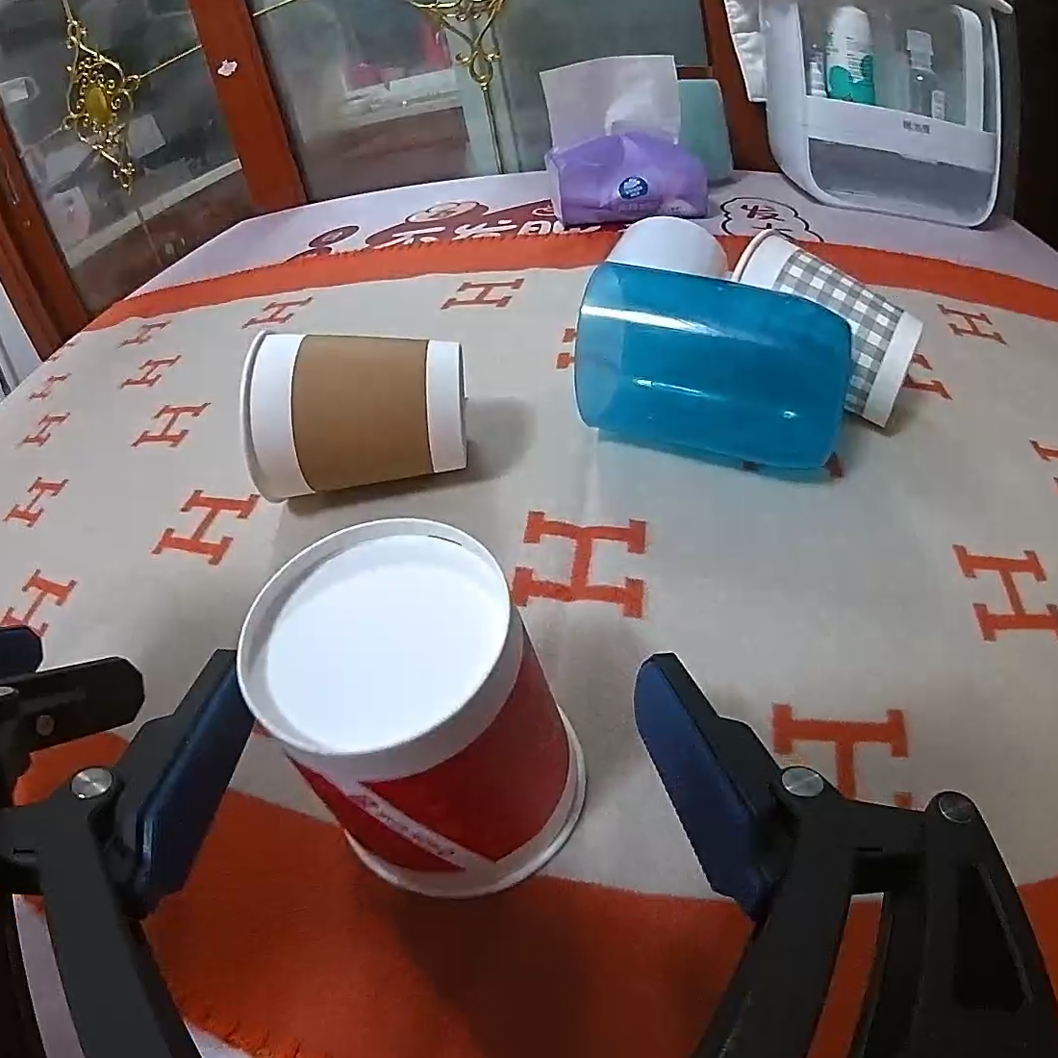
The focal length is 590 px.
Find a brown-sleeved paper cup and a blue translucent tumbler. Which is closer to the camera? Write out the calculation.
Brown-sleeved paper cup: pixel (351, 415), depth ≈ 22.3 cm
Blue translucent tumbler: pixel (708, 382), depth ≈ 20.0 cm
Depths: 20.0 < 22.3
Closer: blue translucent tumbler
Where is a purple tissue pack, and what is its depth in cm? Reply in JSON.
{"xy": [622, 184], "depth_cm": 44.2}
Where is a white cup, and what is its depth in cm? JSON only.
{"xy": [668, 246], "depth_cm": 27.2}
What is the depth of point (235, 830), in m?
0.157
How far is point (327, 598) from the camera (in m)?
0.118
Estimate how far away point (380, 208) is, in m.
0.670
